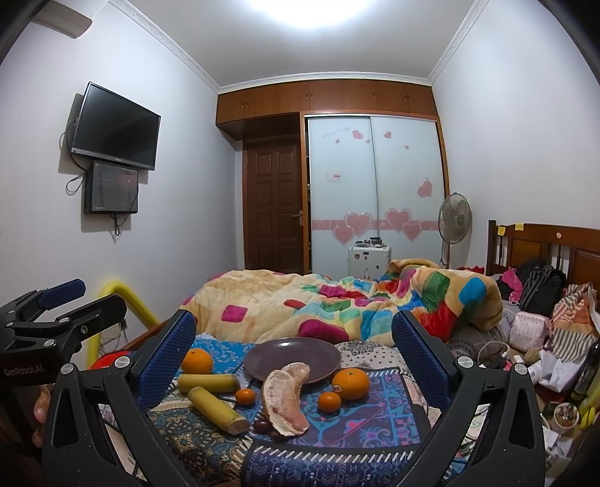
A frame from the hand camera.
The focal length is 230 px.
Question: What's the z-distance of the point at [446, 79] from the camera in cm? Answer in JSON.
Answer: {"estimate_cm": 147}

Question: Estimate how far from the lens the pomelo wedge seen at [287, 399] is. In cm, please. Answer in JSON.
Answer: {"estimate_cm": 28}

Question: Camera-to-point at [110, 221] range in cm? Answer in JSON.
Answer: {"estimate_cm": 109}

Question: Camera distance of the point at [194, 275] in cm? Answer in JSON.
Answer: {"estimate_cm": 208}

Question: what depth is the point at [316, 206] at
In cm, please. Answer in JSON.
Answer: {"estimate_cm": 230}

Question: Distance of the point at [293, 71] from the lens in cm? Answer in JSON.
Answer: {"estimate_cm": 203}

